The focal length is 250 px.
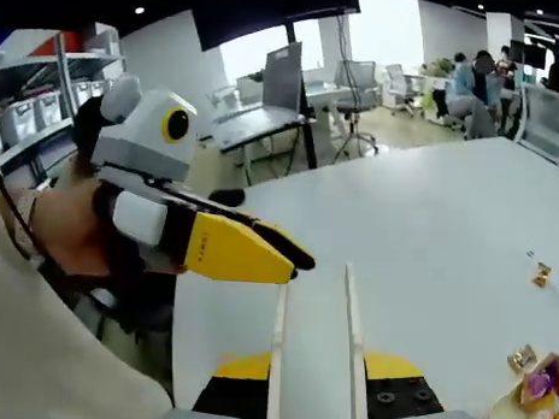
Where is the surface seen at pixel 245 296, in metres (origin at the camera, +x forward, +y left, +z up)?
(0.361, 0.053, -0.128)

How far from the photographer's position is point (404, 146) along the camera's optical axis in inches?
103.15

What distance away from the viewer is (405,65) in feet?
13.19

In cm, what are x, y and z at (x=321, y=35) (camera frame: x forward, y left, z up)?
(373.5, -59.5, 312.9)

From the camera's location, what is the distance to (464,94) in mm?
1712

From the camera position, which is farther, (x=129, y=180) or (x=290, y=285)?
(x=290, y=285)

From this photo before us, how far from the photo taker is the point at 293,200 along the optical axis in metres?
0.56

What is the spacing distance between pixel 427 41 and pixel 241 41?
11.876 feet

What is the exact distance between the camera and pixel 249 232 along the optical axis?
108 millimetres

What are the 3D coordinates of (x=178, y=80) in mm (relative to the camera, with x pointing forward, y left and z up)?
(3677, 1754, 2190)

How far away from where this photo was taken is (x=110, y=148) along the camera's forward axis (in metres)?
0.14

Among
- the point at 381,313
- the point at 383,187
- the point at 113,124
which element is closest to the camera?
the point at 113,124

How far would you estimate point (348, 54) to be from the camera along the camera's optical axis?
393.7cm

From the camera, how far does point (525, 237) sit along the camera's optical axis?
306 mm

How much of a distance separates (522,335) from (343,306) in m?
0.26

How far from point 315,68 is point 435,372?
4696 mm

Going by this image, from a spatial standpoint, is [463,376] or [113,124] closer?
[113,124]

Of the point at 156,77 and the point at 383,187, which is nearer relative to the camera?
the point at 383,187

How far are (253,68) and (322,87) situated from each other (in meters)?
2.25

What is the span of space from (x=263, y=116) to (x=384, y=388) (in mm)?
902

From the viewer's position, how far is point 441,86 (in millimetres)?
2785

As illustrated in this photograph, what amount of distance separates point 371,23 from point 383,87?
4.478ft

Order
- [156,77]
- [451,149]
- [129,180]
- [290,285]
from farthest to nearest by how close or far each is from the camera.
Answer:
1. [156,77]
2. [451,149]
3. [290,285]
4. [129,180]
